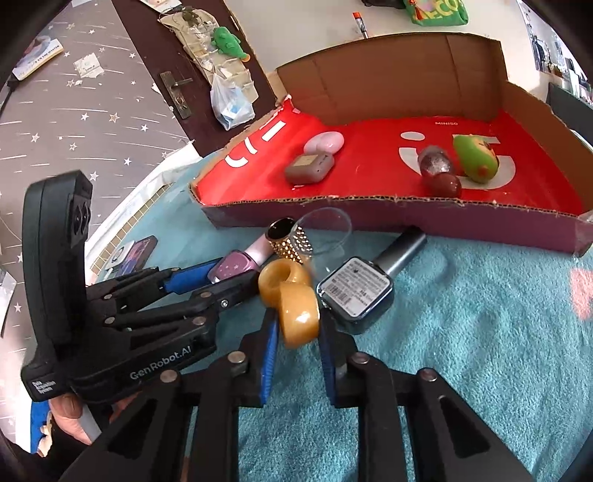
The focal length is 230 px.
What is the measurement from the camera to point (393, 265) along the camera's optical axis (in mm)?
124

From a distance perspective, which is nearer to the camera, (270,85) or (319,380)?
(319,380)

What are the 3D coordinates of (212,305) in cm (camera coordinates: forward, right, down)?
(12.2, -4.8, 2.7)

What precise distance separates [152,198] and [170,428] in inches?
31.71

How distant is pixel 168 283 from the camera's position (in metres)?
0.15

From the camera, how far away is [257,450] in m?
0.09

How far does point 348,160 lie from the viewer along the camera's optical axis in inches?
9.29

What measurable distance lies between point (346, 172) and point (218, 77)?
1075 mm

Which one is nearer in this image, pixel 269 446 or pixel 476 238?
pixel 269 446

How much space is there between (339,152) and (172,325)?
0.839ft

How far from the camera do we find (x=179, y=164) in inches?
28.18

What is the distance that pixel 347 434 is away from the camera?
83 millimetres

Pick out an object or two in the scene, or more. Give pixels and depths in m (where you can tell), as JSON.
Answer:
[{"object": "amber ring", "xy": [300, 319]}, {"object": "dark bottle", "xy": [357, 289], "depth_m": 0.115}]

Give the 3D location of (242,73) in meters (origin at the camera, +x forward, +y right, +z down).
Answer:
(0.916, -0.301, -1.013)

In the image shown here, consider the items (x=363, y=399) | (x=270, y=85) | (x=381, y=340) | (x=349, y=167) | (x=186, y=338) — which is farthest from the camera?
(x=270, y=85)

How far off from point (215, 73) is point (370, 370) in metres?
1.25

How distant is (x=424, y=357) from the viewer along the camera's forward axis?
0.309 feet

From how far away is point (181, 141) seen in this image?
71.1 cm
